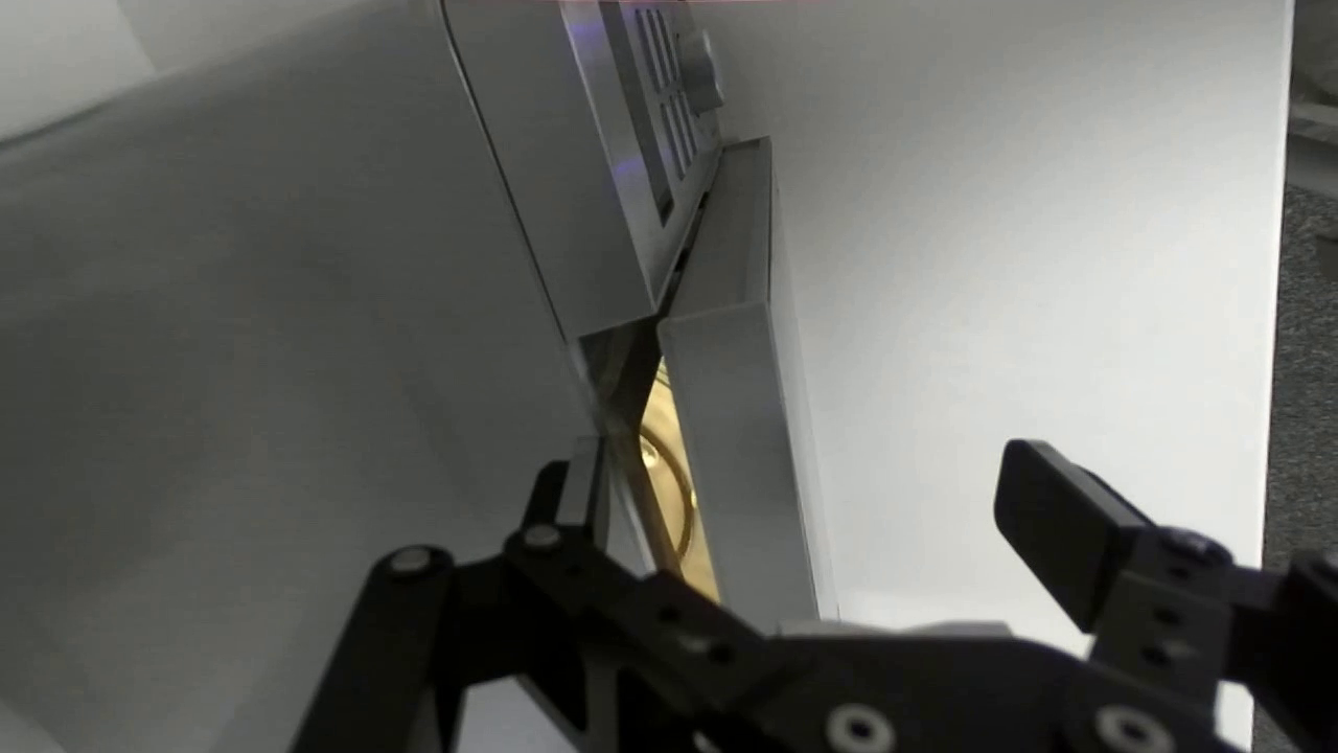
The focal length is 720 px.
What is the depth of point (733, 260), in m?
0.20
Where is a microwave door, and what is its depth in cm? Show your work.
Position in the image: (737, 450)
Edge pixels: (673, 394), (782, 382)
Size in the image = √((782 - 673)² + (394 - 382)²) = 110 px
Physical size ≈ 2.6 cm
Distance from the camera = focal length · physical size / size in the image = 720 · 2.6 / 110 = 17.0 cm
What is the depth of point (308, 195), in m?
0.16
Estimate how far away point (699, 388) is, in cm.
17.2
